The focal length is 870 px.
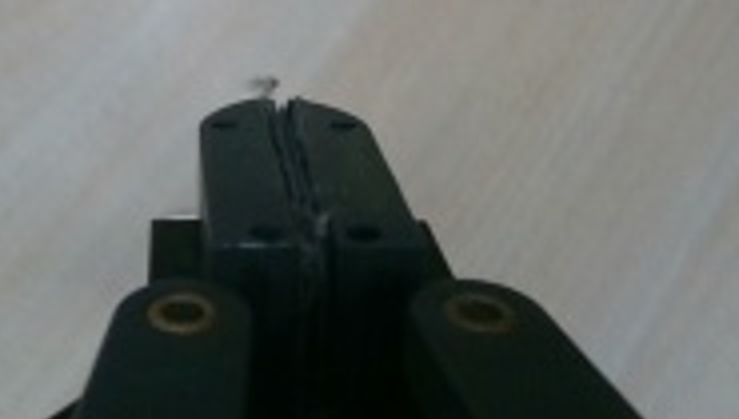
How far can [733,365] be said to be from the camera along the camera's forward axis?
0.187 metres

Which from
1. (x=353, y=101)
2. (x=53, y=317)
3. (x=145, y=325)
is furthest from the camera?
(x=353, y=101)

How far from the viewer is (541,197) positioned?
184 millimetres

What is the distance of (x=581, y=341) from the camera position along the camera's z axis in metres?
0.181

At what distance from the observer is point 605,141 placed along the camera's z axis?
190 mm

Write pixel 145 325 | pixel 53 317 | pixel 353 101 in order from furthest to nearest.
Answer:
1. pixel 353 101
2. pixel 53 317
3. pixel 145 325

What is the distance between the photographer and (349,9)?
7.18 inches

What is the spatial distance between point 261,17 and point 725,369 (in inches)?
4.48

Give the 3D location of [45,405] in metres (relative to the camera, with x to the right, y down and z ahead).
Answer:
(-0.059, 0.036, 0.156)

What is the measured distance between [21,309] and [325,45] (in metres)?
0.080

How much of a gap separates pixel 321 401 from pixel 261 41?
106 millimetres

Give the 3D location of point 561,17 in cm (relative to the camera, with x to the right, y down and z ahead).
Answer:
(4.0, -4.2, 19.3)

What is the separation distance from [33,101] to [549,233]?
106mm

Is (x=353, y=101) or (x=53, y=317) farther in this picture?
(x=353, y=101)

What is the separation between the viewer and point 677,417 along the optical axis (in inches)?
7.18

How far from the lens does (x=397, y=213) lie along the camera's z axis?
90 mm

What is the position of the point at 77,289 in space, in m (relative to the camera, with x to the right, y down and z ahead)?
(-0.055, 0.015, 0.160)

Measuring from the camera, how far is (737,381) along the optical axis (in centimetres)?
18.6

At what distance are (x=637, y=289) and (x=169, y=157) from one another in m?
0.096

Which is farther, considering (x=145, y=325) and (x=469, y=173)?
(x=469, y=173)

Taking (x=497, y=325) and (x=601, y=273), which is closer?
(x=497, y=325)

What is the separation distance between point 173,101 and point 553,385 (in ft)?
0.394

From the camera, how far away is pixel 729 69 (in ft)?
0.654
